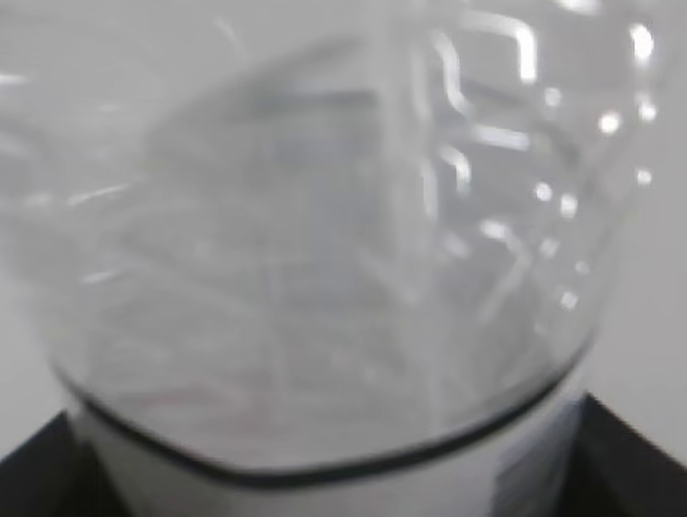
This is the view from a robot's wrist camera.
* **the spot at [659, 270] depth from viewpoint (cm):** 34.5
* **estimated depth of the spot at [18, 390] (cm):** 51.1
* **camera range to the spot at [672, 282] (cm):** 34.3
